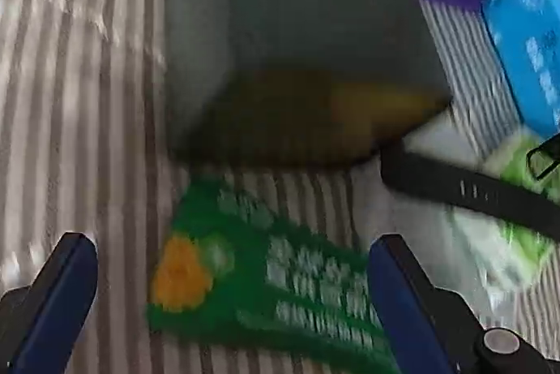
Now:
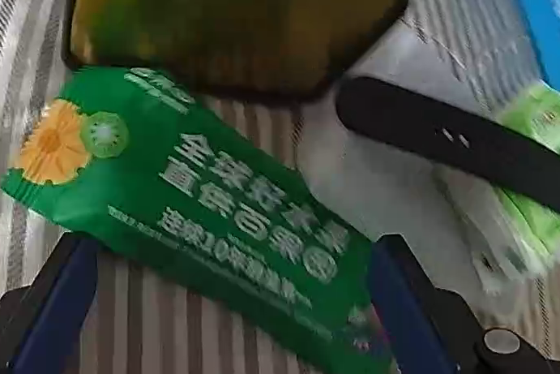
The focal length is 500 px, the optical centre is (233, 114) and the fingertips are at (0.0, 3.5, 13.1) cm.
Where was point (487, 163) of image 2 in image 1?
[497, 208]
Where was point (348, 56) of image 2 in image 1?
[395, 138]
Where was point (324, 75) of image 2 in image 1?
[369, 147]
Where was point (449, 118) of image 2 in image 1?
[473, 181]
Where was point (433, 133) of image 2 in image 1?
[454, 189]
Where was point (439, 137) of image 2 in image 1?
[465, 194]
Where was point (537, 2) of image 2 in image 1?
[514, 51]
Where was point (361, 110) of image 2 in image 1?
[399, 174]
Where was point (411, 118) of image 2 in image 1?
[444, 184]
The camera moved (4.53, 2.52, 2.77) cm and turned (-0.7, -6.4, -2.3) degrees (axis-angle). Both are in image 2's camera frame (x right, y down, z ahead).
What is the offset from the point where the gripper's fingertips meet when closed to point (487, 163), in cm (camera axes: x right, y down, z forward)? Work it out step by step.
Match in image 1: (497, 208)
Lens distortion: too large to triangulate
Estimated depth: about 14.5 cm
Right of the camera: about 8.2 cm
Down from the camera: about 1.6 cm
From the fingertips = (right, down, depth) - fingertips = (8.2, 1.6, 14.5) - (0.0, 3.5, 13.1) = (8.2, -1.9, 1.4) cm
Between the fingers? no
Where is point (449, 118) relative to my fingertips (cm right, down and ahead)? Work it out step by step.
Match in image 1: (473, 181)
Lens distortion: too large to triangulate
Estimated depth: about 14.8 cm
Right of the camera: about 6.9 cm
Down from the camera: about 0.1 cm
From the fingertips = (right, down, depth) - fingertips = (6.9, 0.1, 14.8) - (0.0, 3.5, 13.1) = (6.9, -3.4, 1.7) cm
Between the fingers? no
